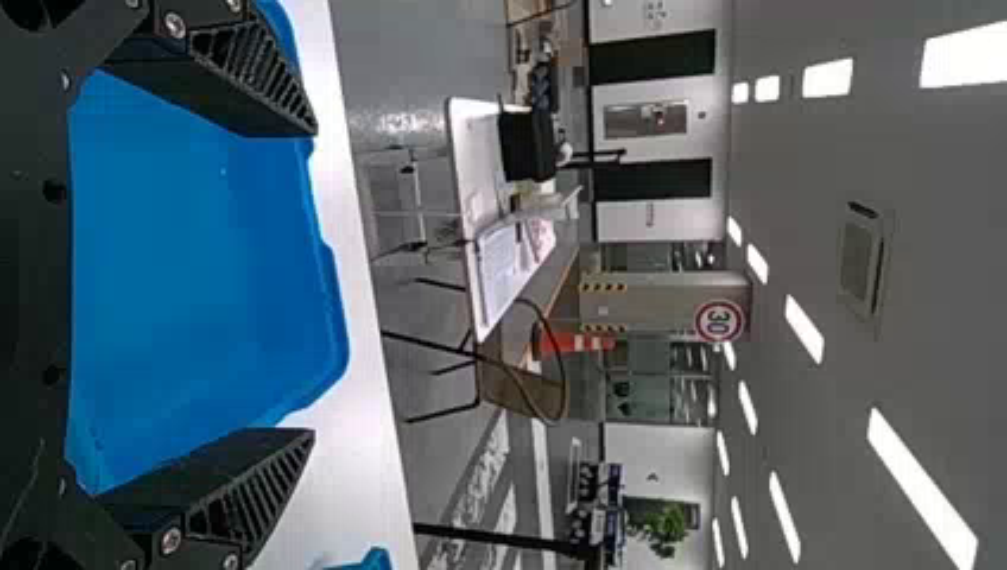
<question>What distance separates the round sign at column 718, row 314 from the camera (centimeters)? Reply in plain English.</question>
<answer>The round sign at column 718, row 314 is at a depth of 484.9 centimeters.</answer>
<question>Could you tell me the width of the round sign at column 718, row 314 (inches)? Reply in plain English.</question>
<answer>Measured across, the round sign at column 718, row 314 comes to 17.1 inches.</answer>
